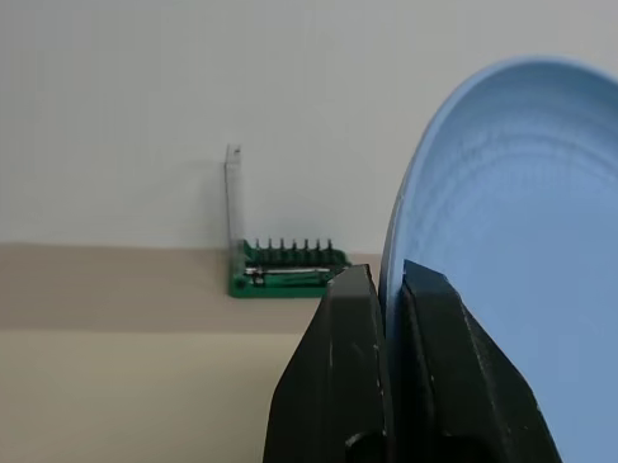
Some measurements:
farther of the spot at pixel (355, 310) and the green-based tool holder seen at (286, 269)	The green-based tool holder seen at (286, 269).
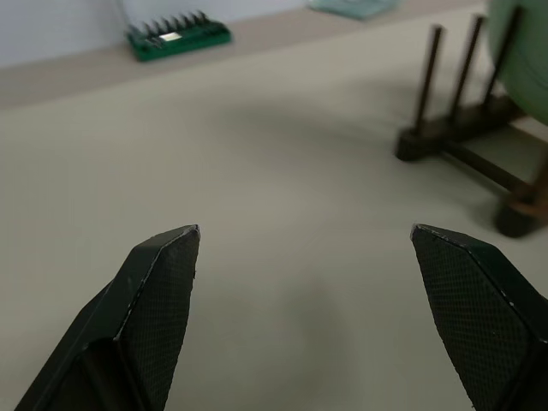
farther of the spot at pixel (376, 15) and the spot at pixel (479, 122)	The spot at pixel (376, 15).
